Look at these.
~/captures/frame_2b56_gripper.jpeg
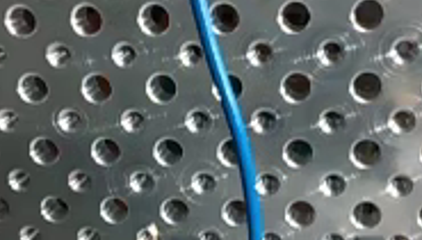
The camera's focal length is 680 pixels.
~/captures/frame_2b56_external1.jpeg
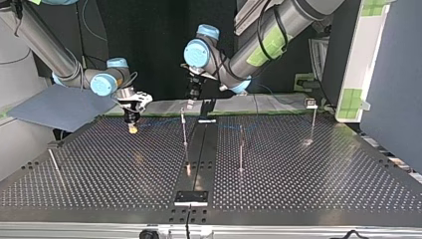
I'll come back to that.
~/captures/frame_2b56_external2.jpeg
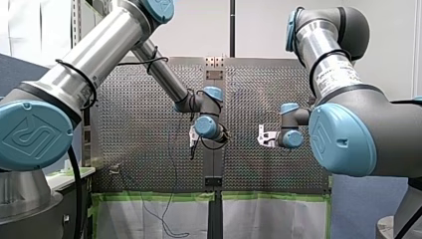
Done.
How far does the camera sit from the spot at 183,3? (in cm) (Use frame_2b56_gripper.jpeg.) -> 19.7
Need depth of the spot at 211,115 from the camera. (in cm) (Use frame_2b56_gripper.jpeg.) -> 20.6
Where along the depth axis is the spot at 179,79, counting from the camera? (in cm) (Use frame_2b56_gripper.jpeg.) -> 20.4
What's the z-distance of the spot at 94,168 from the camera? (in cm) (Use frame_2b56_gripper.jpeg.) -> 21.9
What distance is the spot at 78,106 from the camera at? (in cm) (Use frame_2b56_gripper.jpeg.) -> 21.3
